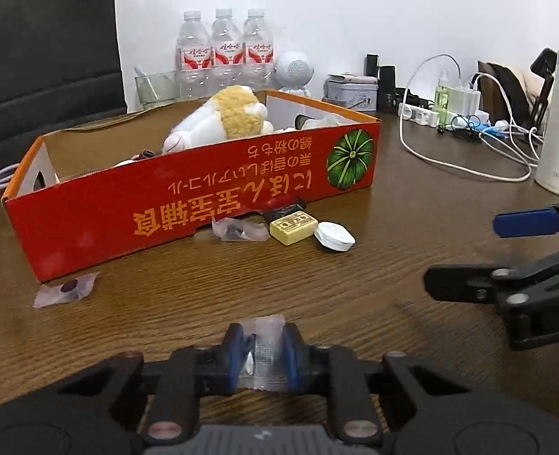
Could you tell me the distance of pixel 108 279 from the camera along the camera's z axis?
210 mm

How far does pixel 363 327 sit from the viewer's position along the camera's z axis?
180mm

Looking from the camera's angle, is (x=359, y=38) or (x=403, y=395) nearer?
(x=403, y=395)

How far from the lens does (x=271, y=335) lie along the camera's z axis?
12.9 cm

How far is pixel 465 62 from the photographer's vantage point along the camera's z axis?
87.3cm

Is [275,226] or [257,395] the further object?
[275,226]

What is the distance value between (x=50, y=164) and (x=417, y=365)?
0.432m

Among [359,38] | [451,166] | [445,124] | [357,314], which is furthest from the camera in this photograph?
[359,38]

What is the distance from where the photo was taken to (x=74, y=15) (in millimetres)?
381

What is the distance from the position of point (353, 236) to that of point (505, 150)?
49.8 cm

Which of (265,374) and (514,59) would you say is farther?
(514,59)

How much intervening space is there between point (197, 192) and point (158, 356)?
0.124 metres

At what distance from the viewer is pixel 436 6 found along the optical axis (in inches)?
29.14

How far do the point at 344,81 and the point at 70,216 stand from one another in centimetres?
64.8

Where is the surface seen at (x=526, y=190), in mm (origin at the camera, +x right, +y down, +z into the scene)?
(347, -58, 373)

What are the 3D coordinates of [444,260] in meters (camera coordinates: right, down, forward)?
(0.127, 0.023, 0.234)

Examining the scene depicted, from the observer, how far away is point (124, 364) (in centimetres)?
8.1

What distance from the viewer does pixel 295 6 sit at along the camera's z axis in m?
0.623

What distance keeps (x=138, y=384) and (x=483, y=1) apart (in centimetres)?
130.6

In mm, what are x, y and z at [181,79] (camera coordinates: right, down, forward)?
(-182, -283, 573)

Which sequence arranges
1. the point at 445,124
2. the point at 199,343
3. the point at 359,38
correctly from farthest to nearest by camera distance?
the point at 359,38, the point at 445,124, the point at 199,343

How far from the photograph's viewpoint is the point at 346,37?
2.311ft

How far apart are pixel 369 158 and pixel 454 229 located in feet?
0.356
